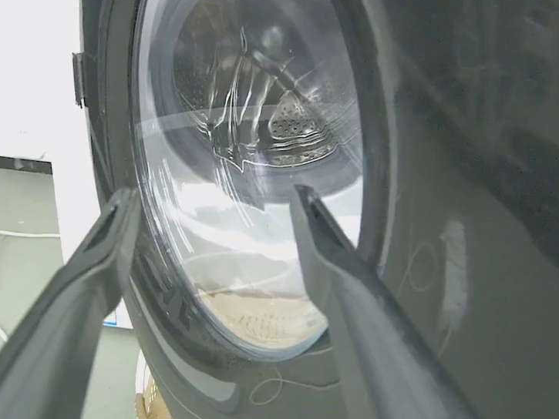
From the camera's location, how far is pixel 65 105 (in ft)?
1.405

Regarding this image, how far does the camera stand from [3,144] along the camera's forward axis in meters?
1.040

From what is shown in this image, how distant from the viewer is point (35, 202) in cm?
96.5

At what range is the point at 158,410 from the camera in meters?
0.484

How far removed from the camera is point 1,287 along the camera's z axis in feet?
2.319

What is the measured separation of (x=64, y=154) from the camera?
468 millimetres
